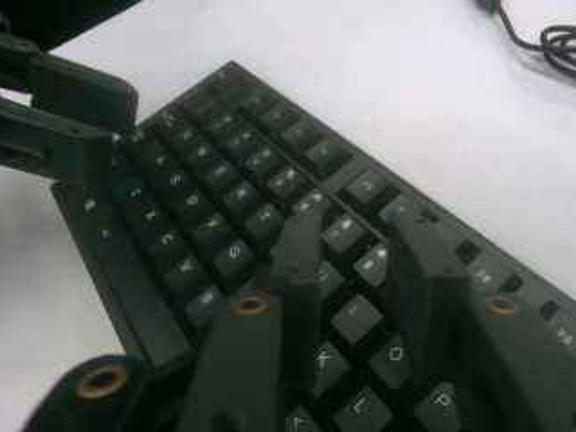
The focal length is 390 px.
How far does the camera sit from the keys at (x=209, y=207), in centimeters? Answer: 17.9 cm
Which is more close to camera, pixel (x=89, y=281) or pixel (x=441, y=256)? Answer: Pixel (x=441, y=256)
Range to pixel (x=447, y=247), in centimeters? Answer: 8.3 cm
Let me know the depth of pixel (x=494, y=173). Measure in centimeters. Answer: 17.3 cm
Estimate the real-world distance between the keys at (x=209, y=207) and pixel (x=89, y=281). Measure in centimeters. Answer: 7.5 cm
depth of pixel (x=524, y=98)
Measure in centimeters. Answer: 19.3 cm
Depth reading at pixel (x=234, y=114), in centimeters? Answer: 21.4 cm
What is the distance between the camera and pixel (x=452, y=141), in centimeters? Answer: 18.9 cm
